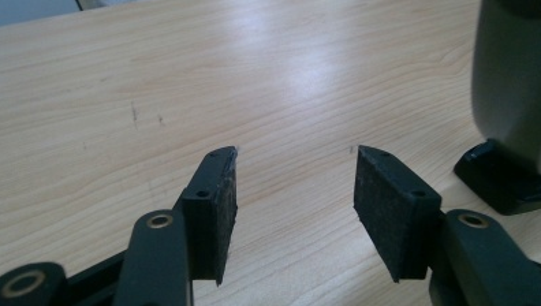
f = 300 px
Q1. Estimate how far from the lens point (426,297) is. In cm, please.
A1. 15.9

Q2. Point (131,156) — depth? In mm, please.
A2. 230

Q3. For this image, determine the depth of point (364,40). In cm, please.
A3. 35.1

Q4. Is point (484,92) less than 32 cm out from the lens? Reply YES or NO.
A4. YES

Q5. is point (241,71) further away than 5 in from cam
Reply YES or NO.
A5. YES

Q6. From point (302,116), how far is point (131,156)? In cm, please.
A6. 14.4

